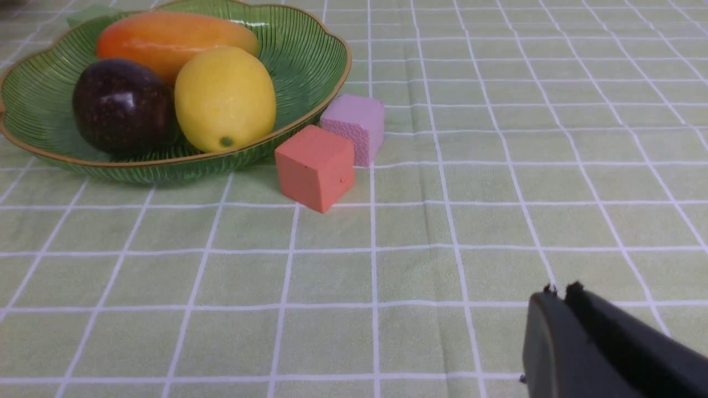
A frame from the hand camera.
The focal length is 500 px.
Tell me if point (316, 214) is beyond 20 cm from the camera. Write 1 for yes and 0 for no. 1
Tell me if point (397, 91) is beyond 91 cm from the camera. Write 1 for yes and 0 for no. 0
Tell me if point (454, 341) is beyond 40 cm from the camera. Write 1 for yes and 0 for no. 0
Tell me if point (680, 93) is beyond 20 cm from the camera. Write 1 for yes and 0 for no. 1
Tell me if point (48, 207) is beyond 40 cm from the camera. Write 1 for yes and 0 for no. 0
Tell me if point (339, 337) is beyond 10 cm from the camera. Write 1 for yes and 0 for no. 1
